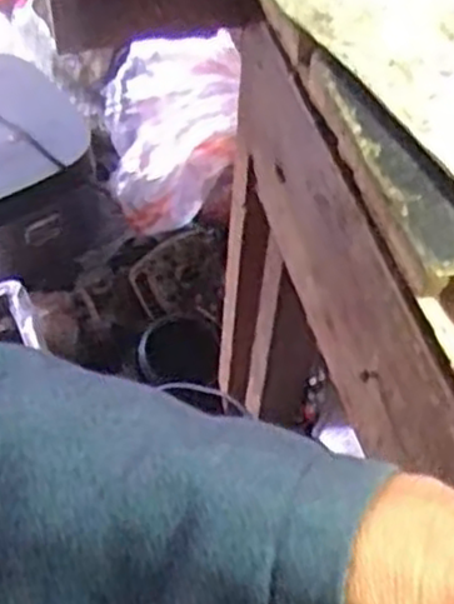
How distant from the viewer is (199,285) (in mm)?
1259

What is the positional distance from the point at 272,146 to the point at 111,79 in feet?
2.57

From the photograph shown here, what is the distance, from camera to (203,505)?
0.25 meters

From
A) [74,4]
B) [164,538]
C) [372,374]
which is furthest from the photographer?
[74,4]

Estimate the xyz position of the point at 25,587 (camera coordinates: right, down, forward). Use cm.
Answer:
(-6.2, 8.7, 27.7)

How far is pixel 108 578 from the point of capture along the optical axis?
26.4cm

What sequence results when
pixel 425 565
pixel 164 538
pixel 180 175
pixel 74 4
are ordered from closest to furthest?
pixel 425 565
pixel 164 538
pixel 74 4
pixel 180 175

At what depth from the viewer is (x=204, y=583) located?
0.25m

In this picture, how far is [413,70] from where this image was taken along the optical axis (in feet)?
1.29

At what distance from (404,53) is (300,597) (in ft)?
0.86

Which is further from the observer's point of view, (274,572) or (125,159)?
(125,159)

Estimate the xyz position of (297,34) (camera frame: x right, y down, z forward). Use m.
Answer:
(0.034, -0.128, 0.414)

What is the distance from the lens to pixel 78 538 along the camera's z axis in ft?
0.86

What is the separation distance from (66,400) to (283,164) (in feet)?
0.96

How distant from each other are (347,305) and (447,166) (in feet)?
0.48

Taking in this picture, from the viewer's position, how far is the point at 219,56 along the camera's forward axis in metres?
1.25

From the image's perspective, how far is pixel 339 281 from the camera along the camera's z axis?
1.655 feet

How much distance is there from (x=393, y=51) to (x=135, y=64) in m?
0.92

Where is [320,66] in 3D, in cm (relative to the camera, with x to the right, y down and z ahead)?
(4.4, -10.9, 40.1)

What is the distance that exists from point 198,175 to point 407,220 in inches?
34.18

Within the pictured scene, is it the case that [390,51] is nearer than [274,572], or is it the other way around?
[274,572]

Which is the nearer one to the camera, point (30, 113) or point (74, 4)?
point (74, 4)

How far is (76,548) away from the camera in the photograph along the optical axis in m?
0.26
